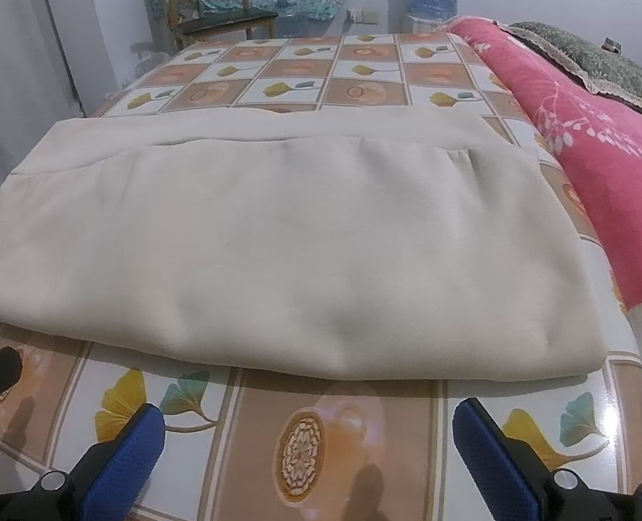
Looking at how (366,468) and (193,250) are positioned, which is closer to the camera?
(366,468)

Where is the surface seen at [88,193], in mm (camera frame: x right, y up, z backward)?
(-165, 53, -216)

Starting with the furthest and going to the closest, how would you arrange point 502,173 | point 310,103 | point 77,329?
point 310,103 → point 502,173 → point 77,329

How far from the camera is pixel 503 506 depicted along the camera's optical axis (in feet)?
0.22

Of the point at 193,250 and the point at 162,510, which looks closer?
the point at 162,510

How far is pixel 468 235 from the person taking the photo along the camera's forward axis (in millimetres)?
189

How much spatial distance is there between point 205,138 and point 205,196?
0.207 ft

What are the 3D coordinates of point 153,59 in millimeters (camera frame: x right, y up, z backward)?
(-885, 1139, -1588)

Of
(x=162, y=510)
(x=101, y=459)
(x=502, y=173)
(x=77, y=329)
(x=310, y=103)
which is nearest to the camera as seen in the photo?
(x=101, y=459)

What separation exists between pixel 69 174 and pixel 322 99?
0.27 m

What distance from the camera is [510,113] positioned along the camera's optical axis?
358 mm

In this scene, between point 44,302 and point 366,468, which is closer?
point 366,468

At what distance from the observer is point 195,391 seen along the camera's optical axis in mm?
160

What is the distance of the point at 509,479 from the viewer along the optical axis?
0.221 feet

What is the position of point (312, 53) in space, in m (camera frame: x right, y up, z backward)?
(-0.010, 0.349, -0.529)

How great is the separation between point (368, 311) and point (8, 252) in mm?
269

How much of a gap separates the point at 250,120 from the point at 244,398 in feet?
0.66

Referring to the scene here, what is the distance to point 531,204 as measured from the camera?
20.0 centimetres

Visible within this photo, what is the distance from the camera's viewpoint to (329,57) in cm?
51.1

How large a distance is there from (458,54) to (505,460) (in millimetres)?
608

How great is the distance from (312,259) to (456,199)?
10.0 cm

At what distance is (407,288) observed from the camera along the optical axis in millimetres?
163

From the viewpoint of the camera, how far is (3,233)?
21.6cm
